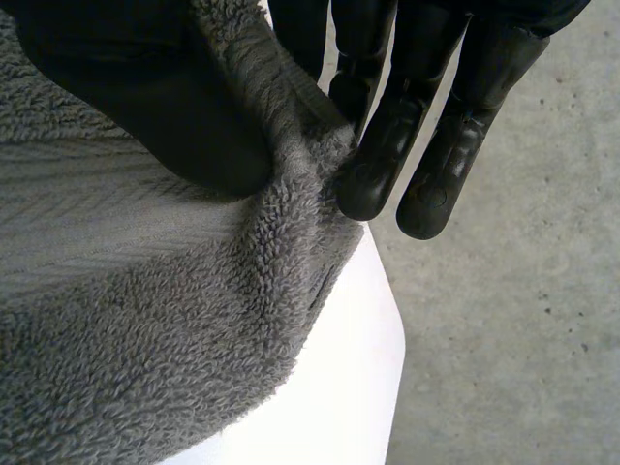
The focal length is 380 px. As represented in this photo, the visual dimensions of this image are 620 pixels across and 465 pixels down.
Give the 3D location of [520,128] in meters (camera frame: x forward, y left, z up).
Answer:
(0.482, -0.272, 0.129)

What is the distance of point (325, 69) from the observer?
538 millimetres

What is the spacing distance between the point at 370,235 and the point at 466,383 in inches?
11.53

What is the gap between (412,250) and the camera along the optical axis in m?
0.58

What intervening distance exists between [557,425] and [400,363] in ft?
0.88

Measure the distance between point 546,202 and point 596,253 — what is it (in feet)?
0.31

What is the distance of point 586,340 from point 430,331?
212mm

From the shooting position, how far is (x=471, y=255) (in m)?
0.55

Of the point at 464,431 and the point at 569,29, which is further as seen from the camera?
the point at 464,431

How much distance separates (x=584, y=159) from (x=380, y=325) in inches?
13.16

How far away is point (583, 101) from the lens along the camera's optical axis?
45.2 cm

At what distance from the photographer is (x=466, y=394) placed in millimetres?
624

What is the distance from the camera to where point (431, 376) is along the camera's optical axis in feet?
2.08

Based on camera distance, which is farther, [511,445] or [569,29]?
[511,445]

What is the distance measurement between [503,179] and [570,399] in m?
0.35

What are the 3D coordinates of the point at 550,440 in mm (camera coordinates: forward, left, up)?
(600, -387, -335)

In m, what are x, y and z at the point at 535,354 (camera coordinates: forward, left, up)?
(0.566, -0.342, -0.187)

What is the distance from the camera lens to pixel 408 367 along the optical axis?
642 millimetres

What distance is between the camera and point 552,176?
48.8cm

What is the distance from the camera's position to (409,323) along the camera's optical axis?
0.62 m
